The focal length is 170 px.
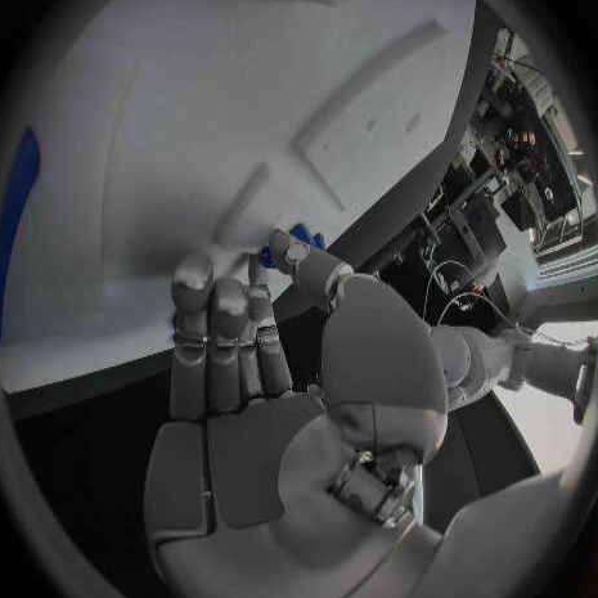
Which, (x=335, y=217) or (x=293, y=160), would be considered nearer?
(x=293, y=160)

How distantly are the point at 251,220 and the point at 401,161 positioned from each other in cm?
16.0

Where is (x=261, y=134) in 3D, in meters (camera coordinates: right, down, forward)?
(-0.017, -0.062, 0.066)

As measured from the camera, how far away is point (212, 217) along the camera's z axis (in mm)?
90

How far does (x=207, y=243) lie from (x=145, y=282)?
1.97 inches

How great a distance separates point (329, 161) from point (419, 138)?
0.11m

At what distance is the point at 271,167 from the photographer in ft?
0.28

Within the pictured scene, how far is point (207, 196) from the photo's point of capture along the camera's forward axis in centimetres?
7.7

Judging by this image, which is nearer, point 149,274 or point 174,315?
point 149,274

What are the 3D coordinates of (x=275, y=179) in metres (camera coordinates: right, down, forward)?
(-0.012, -0.050, 0.082)

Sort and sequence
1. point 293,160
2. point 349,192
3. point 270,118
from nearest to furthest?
point 270,118 < point 293,160 < point 349,192

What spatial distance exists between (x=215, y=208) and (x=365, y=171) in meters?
0.12

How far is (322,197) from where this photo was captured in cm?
13.0

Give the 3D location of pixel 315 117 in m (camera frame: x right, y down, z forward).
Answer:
(0.009, -0.075, 0.070)

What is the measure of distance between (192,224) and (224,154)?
38 millimetres

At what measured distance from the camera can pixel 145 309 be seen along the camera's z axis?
10.7cm

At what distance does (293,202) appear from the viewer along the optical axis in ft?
0.35

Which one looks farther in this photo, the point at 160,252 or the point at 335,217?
the point at 335,217

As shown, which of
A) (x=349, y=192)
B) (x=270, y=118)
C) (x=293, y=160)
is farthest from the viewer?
(x=349, y=192)

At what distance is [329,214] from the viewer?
6.26 inches

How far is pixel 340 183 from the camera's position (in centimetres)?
11.9

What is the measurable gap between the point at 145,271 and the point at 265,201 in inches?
3.37

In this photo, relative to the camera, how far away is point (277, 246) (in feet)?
0.35
